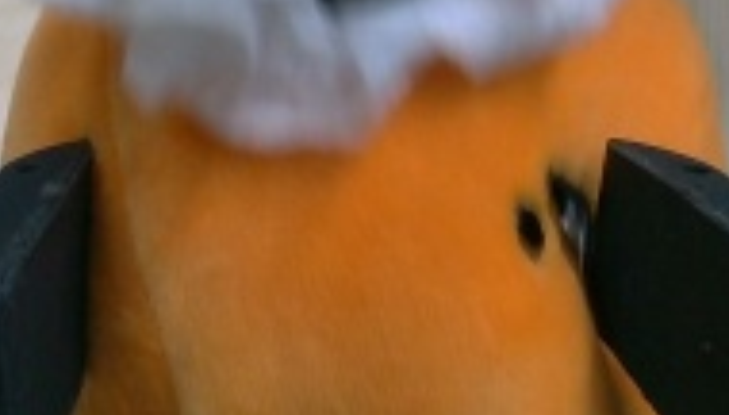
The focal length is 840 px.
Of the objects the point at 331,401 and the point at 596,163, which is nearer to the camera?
the point at 331,401

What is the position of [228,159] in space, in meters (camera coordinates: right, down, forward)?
(-0.013, -0.005, 0.081)

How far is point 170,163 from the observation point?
0.257ft

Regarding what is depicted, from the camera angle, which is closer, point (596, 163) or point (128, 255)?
point (128, 255)

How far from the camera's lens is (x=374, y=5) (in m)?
0.078

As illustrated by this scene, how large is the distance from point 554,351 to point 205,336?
3.7 centimetres

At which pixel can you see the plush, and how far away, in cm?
[366,336], 7.9 cm

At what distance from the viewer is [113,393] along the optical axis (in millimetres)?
81

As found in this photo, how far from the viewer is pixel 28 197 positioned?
0.077 metres

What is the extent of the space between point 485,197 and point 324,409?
3.3 cm

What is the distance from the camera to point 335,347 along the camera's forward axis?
0.079m

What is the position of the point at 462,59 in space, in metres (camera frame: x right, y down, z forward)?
(0.010, -0.015, 0.085)

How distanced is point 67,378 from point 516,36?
0.056 m

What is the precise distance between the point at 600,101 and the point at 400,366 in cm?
4.5

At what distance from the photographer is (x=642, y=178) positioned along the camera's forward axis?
0.297 feet

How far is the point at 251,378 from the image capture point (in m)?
0.083

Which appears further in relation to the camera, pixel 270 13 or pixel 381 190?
pixel 381 190

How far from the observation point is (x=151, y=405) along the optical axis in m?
0.078
